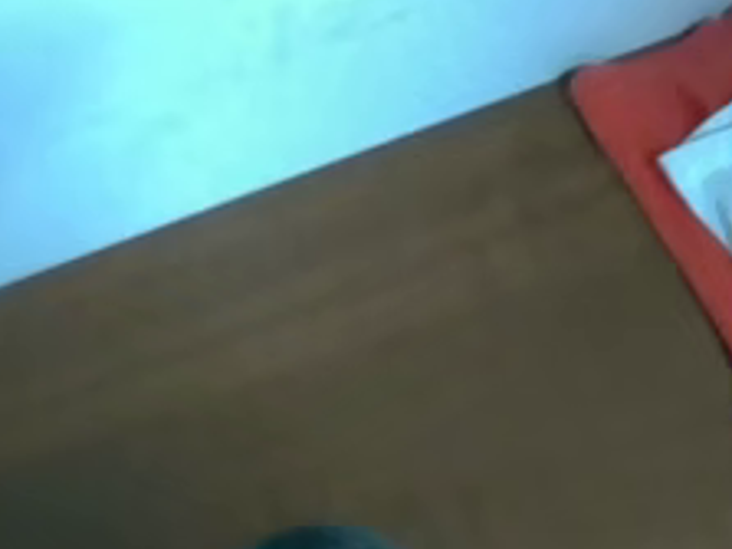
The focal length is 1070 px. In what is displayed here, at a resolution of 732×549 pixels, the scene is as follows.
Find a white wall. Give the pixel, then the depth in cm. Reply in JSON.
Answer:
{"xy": [80, 60], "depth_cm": 64.3}

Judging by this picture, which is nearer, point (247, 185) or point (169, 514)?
point (169, 514)

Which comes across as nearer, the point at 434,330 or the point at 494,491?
the point at 494,491

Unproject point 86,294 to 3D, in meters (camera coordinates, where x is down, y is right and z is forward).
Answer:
(0.014, -0.206, 0.775)

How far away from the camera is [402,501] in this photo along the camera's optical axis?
63.8cm

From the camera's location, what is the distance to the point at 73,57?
639mm

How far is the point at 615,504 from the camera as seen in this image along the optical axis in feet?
1.989

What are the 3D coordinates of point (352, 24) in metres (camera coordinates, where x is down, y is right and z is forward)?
(-0.160, -0.009, 0.675)

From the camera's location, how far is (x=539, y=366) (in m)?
0.659

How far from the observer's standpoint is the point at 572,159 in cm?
72.9

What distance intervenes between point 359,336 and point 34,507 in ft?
0.793

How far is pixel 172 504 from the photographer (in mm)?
674

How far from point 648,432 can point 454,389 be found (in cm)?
11.6

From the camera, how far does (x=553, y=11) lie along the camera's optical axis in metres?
0.711

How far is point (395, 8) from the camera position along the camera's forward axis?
67.3cm

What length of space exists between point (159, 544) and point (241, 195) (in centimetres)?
25.9

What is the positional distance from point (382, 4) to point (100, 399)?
0.326 meters
